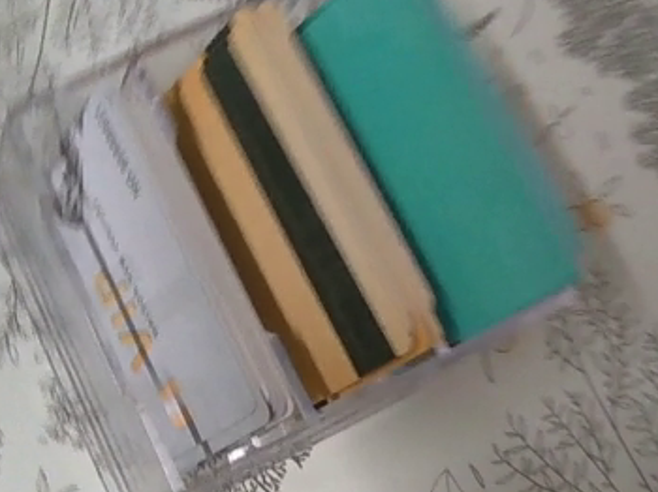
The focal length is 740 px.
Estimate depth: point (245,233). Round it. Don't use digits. Eighteen centimetres.
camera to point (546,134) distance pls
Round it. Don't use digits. Twenty-five centimetres.
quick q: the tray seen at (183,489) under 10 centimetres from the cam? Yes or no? No.
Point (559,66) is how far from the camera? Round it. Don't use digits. Twenty-six centimetres.
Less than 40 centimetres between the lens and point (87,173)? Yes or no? Yes.
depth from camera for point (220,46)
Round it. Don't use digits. Eighteen centimetres.
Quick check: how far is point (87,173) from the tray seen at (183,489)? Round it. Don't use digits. Eight centimetres.
